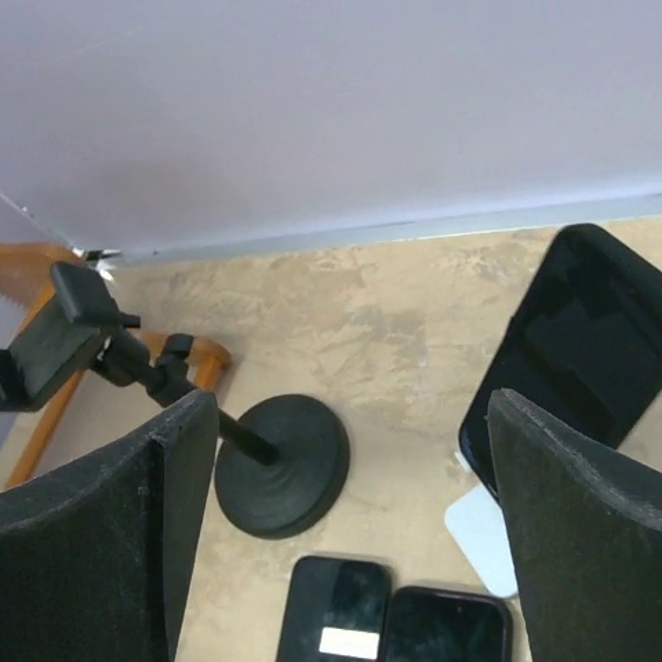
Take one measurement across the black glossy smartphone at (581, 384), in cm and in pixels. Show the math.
Actual size ≈ 7.3 cm
Edge pixels: (507, 330), (635, 424)
Apparent size = √((635 − 507)² + (424 − 330)²) = 159 px
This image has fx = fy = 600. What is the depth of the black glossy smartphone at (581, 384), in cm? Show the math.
Depth = focal length × actual size / apparent size = 600 × 7.3 / 159 = 27.5 cm
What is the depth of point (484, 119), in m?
0.436
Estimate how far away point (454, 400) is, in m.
0.433
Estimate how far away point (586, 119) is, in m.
0.420
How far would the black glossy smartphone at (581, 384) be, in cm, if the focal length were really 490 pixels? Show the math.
Depth = focal length × actual size / apparent size = 490 × 7.3 / 159 = 22.5 cm
